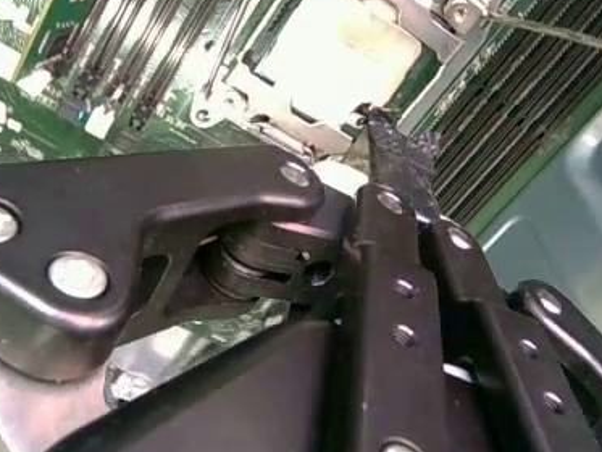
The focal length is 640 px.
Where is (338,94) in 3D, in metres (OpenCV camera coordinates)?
(0.013, -0.045, 0.219)

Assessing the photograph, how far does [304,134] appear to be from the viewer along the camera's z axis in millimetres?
230

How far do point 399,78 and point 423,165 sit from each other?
73 mm

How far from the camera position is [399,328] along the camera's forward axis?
0.084 m

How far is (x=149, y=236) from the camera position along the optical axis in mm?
87

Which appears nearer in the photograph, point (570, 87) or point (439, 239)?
point (439, 239)

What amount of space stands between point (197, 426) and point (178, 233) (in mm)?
35

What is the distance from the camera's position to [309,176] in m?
0.117

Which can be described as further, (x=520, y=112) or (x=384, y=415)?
(x=520, y=112)

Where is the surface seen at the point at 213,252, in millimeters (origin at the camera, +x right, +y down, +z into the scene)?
(-15, 4, 110)

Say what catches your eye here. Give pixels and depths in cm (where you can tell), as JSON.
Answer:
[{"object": "cpu", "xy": [342, 47], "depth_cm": 21.0}, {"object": "thin wire locking lever", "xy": [562, 34]}]

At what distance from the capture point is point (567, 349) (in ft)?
0.351

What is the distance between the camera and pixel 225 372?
0.074m

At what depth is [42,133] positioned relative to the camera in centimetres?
23.9

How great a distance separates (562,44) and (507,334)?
155mm

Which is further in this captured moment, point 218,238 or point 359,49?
point 359,49

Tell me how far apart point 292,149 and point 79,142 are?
7.9 centimetres

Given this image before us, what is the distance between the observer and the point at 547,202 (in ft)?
0.766
